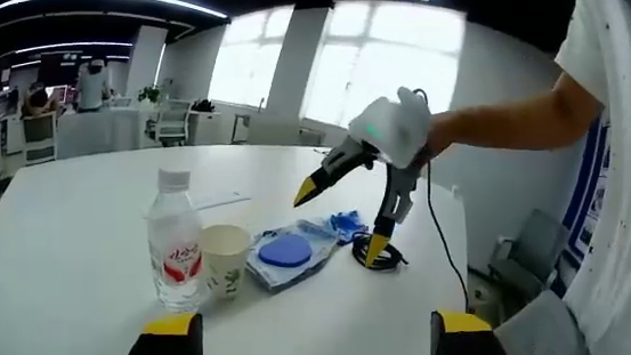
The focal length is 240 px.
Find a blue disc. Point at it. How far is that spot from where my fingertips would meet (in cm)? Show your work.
Where the fingertips would meet: pixel (312, 302), depth ≈ 12.4 cm
Blue disc: pixel (289, 251), depth ≈ 41.4 cm
Forward = object depth - fingertip depth = 41.4 - 12.4 = 29.0 cm
Right of the fingertips ≈ -4.6 cm
Down from the fingertips ≈ 2.3 cm
Straight-line distance = sqrt(forward^2 + right^2 + down^2) = sqrt(29.0^2 + (-4.6)^2 + 2.3^2) = 29.5 cm
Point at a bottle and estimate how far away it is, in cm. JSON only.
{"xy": [175, 226], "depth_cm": 19.2}
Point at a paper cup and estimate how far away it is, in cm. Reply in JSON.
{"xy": [225, 245], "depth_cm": 28.8}
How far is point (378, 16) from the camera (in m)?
2.12
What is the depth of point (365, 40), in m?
2.29
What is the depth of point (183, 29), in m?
3.89
